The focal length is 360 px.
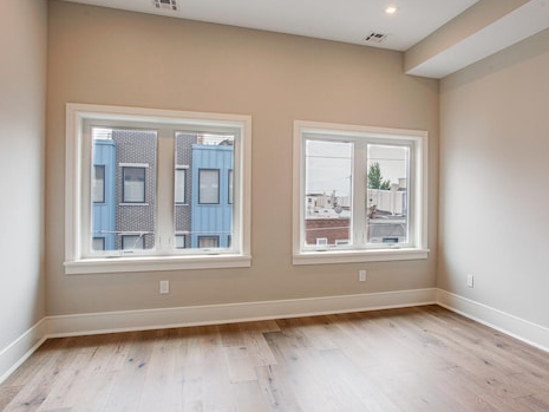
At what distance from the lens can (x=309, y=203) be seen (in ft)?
13.2

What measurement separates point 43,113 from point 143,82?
0.86m

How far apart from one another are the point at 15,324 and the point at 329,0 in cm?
359

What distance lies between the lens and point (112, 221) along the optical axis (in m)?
3.65

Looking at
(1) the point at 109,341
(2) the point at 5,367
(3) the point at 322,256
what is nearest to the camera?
(2) the point at 5,367

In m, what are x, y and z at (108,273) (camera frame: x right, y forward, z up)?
(-1.49, 3.51, -0.61)

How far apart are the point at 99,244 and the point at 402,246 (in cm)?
325

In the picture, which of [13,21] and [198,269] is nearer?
[13,21]

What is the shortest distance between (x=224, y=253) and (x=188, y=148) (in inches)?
44.3

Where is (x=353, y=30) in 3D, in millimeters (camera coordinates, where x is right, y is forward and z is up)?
(823, 3657, 1813)

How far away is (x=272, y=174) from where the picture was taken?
3.80 m

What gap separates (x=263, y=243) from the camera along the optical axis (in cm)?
379

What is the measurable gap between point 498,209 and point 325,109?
2.06m

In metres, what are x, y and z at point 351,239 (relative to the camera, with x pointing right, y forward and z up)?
(0.90, 4.14, -0.38)

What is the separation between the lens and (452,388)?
7.60ft

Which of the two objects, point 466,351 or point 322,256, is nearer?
point 466,351

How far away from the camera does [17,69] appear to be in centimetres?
287

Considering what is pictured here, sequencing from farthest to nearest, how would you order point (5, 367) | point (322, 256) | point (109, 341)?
point (322, 256) > point (109, 341) > point (5, 367)

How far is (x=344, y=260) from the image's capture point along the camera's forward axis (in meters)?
3.97

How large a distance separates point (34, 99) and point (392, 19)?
3.21 meters

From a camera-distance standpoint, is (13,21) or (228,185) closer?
(13,21)

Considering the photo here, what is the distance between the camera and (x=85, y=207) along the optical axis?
3.60 metres

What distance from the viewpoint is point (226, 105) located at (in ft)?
12.1
